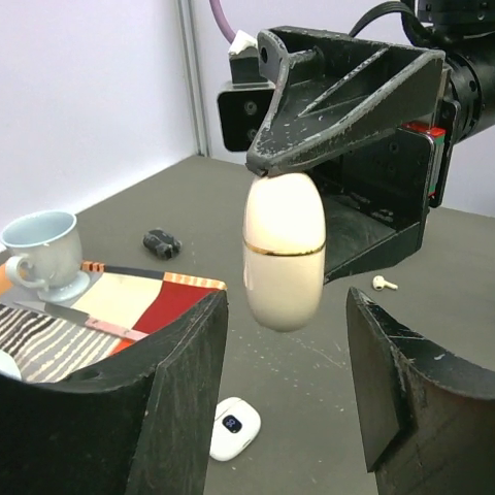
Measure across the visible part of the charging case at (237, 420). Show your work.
True size ≈ 4.9 cm
Edges: (232, 457), (240, 399)
Apparent size = sqrt((240 - 232)^2 + (457 - 399)^2) = 59 px
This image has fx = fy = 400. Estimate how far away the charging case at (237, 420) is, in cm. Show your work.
Depth = focal length * true size / apparent size = 400 * 4.9 / 59 = 33.2 cm
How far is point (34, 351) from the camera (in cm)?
44.0
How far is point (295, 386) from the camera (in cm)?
40.4
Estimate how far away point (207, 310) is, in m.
0.122
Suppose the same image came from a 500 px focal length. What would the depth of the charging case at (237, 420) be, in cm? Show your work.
Depth = focal length * true size / apparent size = 500 * 4.9 / 59 = 41.5 cm
